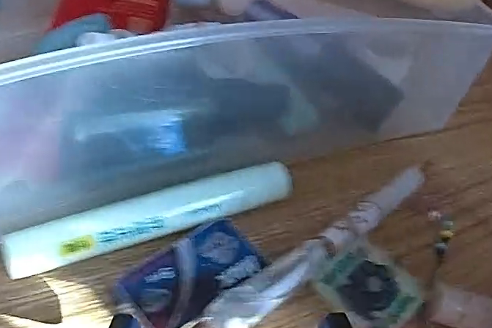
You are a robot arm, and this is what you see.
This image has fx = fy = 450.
Question: Which way along the image's horizontal axis does the pale green tube need to go to meet the crinkled wrapper? Reply with left or right.
Answer: right

Question: Considering the gripper fingers open to 1 inch, is the pale green tube narrow enough to fit between them? Return a boolean.
Answer: true

Question: In screen terms, is the pale green tube up or down from the blue packet?
Answer: up

Question: Which 3D move takes the crinkled wrapper near (254, 307) to the blue packet near (192, 281), stated as camera left/right, up/down and forward/back distances? Answer in inches.
Answer: left by 0.8 / up by 0.3 / forward by 0.2

